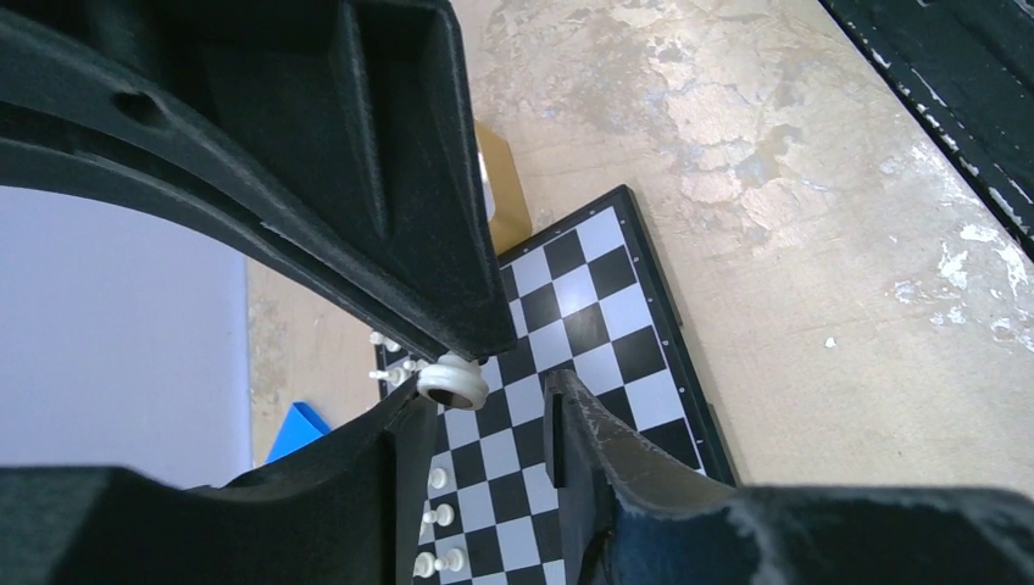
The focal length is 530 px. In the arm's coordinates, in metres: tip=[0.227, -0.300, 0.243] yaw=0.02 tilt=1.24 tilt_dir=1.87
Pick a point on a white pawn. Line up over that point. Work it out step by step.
White pawn: pixel (439, 517)
Spot straight below the gripper: (741, 428)
Error right in the image ~ -0.226 m
Error up in the image ~ -0.059 m
Image right, in the arm's axes = (cos(yaw), sin(yaw)) = (cos(0.02), sin(0.02)) = (1.000, 0.020)
Image up, in the arm's axes = (-sin(yaw), cos(yaw)) = (-0.020, 1.000)
Move = error right * image right + error up * image up = -0.226 * (1.000, 0.020) + (-0.059) * (-0.020, 1.000) = (-0.225, -0.064) m
Goal = tip + move = (0.227, -0.300) + (-0.225, -0.064) = (0.002, -0.364) m
Distance to move = sqrt((-0.225)**2 + (-0.064)**2) = 0.234 m
Lined up to begin with (within 0.02 m)? 0.234 >= 0.02, so no
